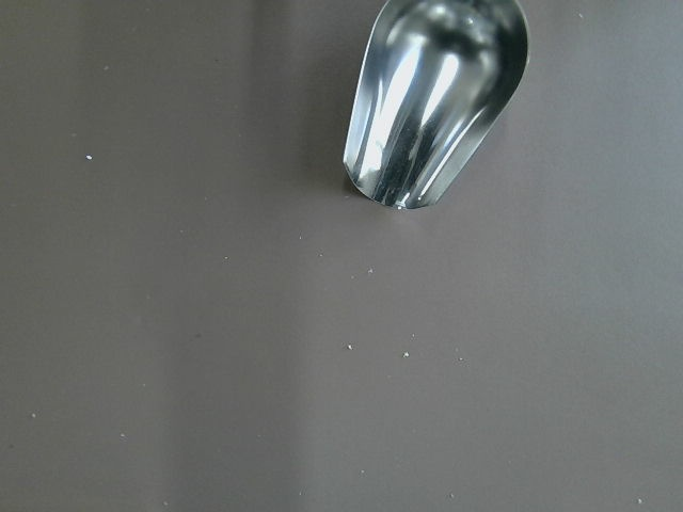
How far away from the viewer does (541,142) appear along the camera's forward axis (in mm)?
340

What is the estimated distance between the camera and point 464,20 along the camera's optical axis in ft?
1.02

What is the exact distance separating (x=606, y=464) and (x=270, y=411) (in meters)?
0.24

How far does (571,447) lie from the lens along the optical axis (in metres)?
0.34

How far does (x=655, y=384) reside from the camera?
0.34 metres

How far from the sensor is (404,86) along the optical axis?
31.7 cm

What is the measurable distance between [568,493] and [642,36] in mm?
320

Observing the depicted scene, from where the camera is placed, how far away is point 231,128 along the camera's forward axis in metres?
0.34

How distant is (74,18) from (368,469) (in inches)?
14.90

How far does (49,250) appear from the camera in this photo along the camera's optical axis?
348 millimetres

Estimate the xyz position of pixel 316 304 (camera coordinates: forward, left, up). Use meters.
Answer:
(0.344, 0.018, -0.035)

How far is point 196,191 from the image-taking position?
1.132ft

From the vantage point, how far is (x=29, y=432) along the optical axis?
0.35 metres

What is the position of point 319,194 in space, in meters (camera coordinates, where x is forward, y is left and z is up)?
(0.343, 0.016, 0.042)

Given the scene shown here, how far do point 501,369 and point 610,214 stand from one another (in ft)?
0.43

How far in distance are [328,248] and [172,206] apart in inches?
4.45

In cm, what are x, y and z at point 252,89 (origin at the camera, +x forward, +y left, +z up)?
(34.3, 6.3, 11.5)

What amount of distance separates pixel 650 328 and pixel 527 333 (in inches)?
3.32
